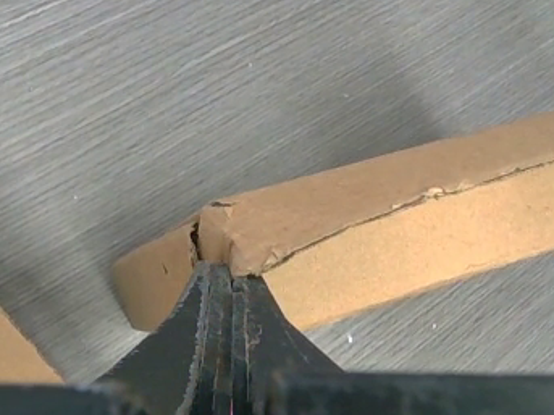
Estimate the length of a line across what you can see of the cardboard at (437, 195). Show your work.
Real size ≈ 4.0 cm
Edges: (424, 146), (460, 277)
Size in the image = √((460 - 424)² + (277 - 146)²) = 136 px
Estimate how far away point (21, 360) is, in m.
0.22
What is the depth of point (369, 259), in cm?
16.9
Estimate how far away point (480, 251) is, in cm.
18.0
